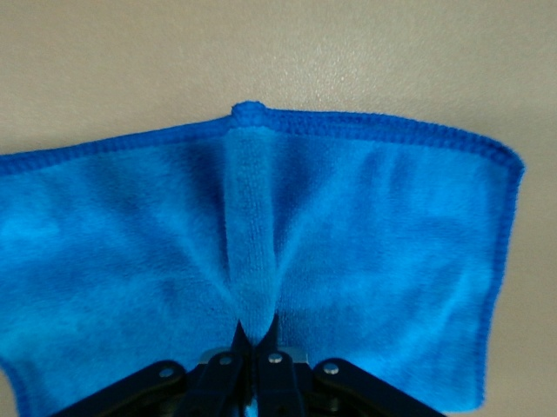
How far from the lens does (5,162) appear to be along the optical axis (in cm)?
13.8

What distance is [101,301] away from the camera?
15.3cm

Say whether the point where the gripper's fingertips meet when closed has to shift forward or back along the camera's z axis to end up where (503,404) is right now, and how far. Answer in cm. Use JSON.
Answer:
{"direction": "forward", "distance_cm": 2.4}

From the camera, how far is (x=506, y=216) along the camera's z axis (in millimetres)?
150

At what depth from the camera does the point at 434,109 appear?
0.149 meters

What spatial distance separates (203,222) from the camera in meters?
0.147

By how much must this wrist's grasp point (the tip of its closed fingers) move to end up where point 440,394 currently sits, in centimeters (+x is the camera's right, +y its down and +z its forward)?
(9.1, 3.3, 0.3)

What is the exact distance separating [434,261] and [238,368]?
9.8cm

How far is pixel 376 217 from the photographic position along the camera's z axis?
0.147 meters

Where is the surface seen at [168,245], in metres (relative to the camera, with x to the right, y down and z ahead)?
(-0.050, 0.016, 0.149)

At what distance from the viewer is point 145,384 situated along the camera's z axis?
0.337ft

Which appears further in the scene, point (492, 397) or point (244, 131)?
point (492, 397)

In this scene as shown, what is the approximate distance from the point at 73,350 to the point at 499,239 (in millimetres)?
205

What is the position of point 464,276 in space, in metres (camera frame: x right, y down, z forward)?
(0.085, 0.031, 0.156)

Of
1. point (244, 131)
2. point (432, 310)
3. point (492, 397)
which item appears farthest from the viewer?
point (492, 397)

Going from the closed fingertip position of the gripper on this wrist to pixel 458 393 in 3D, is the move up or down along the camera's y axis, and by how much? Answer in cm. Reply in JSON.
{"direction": "down", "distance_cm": 3.2}

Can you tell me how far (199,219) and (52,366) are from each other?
0.337 feet

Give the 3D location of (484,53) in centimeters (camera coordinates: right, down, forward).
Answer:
(8.8, -6.7, 14.3)

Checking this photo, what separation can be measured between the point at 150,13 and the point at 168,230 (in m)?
0.090

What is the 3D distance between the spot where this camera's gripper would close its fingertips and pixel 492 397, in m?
0.139

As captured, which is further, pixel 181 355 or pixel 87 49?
pixel 181 355

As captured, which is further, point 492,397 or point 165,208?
point 492,397

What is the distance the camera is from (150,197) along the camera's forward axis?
0.471 ft

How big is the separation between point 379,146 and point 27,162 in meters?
0.146

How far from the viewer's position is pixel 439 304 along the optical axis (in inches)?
6.18

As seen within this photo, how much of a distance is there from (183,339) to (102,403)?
64 millimetres

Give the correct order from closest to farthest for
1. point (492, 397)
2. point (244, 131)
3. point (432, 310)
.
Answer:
point (244, 131), point (432, 310), point (492, 397)
